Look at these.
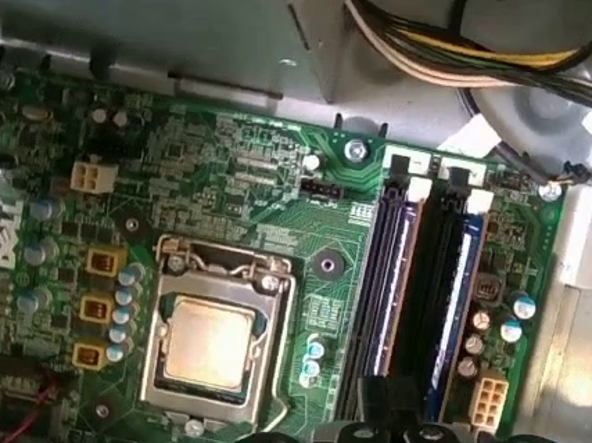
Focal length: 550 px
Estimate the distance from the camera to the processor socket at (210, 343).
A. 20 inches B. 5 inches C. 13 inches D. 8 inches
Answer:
D
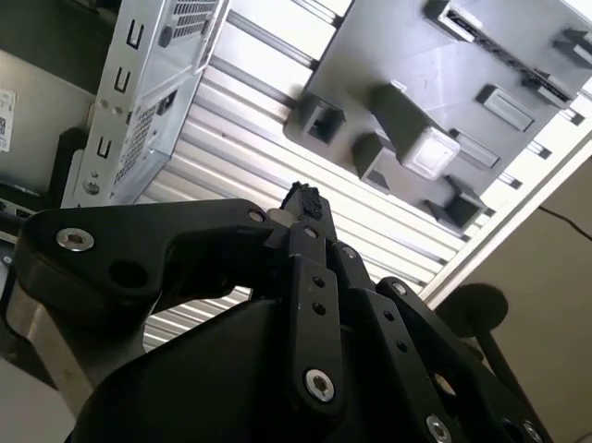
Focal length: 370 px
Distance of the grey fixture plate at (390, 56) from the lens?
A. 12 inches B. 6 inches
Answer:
A
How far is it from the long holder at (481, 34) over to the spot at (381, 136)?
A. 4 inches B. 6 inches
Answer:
A
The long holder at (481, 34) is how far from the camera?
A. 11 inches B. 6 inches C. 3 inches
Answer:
A
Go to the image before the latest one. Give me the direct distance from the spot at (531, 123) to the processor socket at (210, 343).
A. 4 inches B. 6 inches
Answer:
B
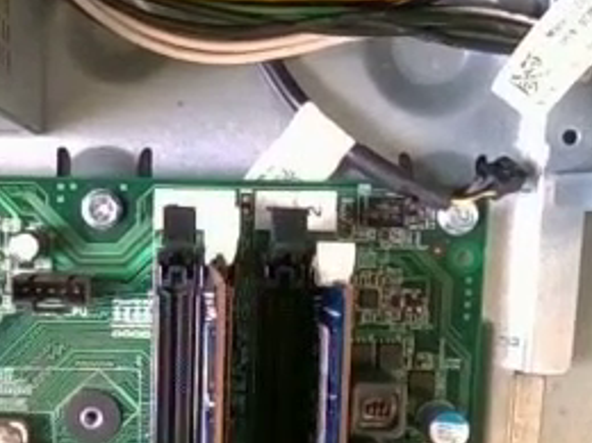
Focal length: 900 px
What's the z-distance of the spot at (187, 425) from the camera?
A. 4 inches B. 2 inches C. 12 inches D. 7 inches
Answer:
D
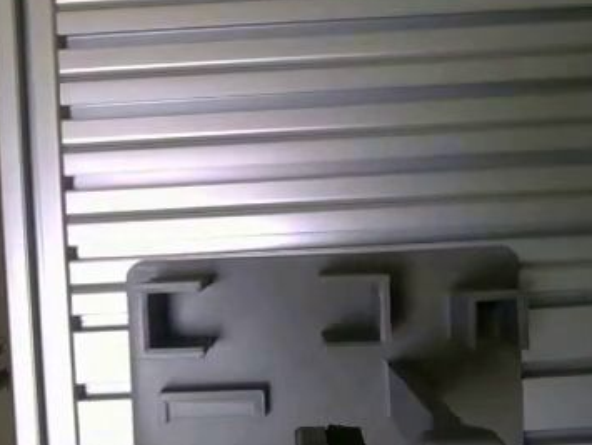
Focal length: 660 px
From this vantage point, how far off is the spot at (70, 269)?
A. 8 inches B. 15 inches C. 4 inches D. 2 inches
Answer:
B
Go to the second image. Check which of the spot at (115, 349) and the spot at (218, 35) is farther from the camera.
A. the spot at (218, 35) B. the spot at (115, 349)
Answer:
A
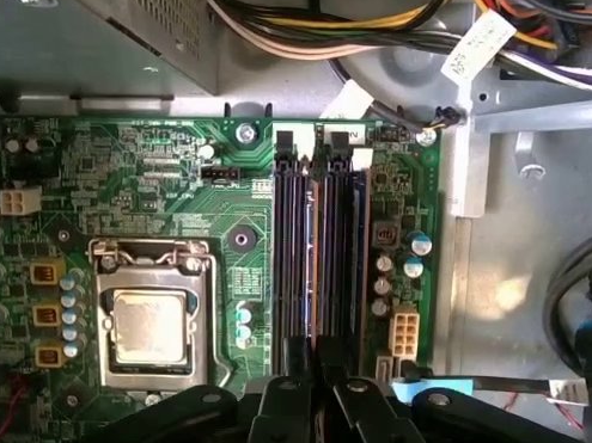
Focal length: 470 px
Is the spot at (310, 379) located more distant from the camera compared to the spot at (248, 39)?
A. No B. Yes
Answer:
A
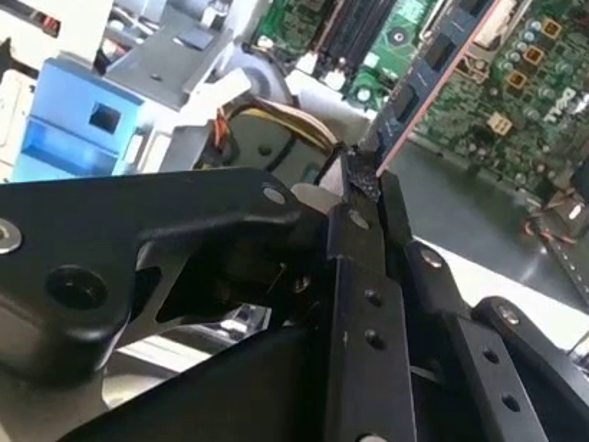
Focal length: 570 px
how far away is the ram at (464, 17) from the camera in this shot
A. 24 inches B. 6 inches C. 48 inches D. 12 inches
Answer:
B
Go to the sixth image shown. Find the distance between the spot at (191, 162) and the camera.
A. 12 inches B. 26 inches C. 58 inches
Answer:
A
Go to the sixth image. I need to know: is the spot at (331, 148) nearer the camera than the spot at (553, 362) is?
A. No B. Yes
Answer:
A
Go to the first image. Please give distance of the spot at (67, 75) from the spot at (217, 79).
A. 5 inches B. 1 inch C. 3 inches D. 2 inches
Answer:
D
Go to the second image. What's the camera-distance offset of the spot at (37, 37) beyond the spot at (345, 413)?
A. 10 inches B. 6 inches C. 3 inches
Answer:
B
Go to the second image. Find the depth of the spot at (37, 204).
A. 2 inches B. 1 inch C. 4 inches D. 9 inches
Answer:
D
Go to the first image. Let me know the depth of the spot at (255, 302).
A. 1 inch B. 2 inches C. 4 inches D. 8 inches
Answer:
D
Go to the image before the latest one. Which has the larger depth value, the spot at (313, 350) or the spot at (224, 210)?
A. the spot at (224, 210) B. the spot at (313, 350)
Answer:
A
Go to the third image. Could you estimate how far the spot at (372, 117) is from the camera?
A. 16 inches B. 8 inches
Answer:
B
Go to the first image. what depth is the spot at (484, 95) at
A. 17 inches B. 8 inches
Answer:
B
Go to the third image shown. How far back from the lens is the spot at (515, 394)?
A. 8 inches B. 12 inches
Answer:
A
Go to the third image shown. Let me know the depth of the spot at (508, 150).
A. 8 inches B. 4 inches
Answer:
A
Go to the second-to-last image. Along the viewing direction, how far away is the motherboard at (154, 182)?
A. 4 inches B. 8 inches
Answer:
B
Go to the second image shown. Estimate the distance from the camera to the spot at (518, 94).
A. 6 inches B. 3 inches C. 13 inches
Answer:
C
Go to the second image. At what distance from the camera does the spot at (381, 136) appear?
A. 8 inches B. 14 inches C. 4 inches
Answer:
B
